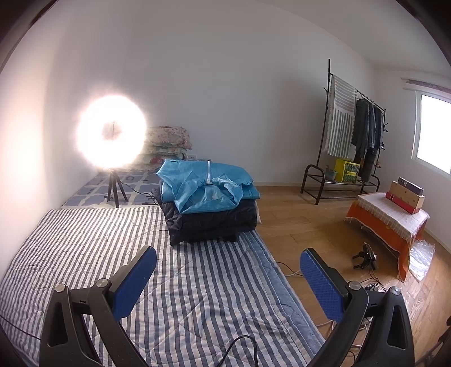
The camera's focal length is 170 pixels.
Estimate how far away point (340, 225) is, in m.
1.338
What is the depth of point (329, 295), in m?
0.065
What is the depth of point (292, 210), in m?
1.549
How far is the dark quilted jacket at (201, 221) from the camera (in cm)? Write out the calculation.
Actual size ≈ 30.6 cm
Endpoints: (164, 217), (255, 227)
Size in the image = √((255 − 164)² + (227 − 217)²) = 92 px
Depth = focal length × actual size ÷ size in the image = 170 × 30.6 ÷ 92 = 56.5 cm
